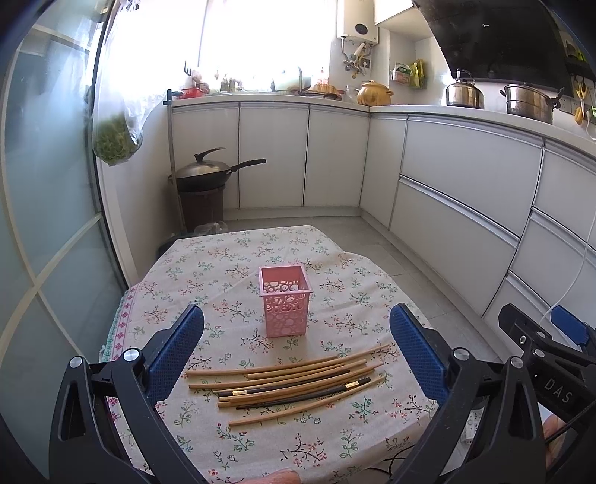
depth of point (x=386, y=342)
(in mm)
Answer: The camera is 357 millimetres from point (x=386, y=342).
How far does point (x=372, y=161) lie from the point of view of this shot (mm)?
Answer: 1312 millimetres or so.
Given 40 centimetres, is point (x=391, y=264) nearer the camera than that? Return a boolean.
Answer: false
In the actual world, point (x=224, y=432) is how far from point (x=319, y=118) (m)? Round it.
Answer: Close to 1.42 metres.
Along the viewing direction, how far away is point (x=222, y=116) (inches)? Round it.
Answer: It's about 43 inches away.
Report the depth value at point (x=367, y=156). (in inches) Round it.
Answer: Close to 54 inches.
